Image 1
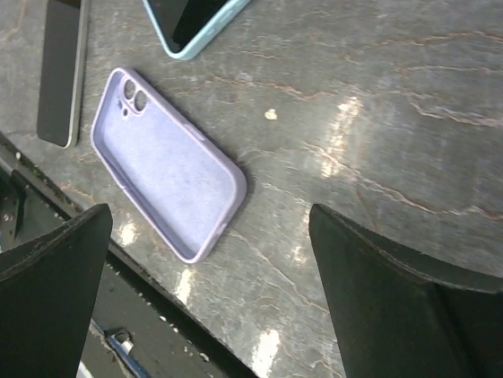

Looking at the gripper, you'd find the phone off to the left in this shot.
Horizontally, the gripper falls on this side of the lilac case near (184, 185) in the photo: right
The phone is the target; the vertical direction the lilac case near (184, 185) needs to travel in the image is up.
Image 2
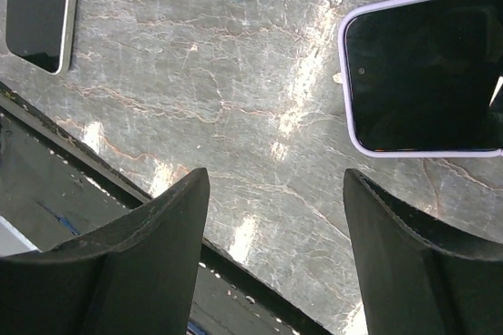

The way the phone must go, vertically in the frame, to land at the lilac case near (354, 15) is up.
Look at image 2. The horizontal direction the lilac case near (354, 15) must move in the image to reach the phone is right.
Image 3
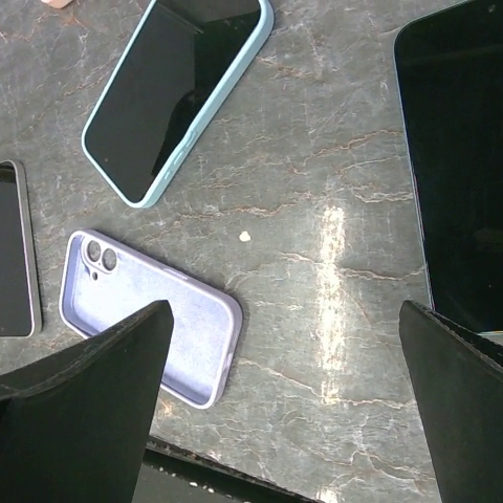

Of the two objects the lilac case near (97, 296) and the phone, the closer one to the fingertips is the phone.
